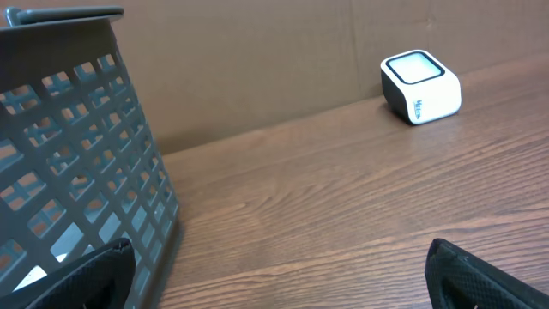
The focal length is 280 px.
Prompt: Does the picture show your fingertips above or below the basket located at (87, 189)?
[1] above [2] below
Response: 2

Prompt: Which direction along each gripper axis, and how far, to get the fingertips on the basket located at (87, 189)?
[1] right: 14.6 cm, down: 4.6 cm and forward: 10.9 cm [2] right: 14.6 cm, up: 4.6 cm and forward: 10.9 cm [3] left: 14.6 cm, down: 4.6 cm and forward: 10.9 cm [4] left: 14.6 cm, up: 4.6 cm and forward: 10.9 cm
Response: 3

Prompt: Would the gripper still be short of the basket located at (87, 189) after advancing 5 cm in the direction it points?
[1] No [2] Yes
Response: 2

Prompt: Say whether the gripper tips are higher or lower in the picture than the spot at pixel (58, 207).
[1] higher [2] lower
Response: 2

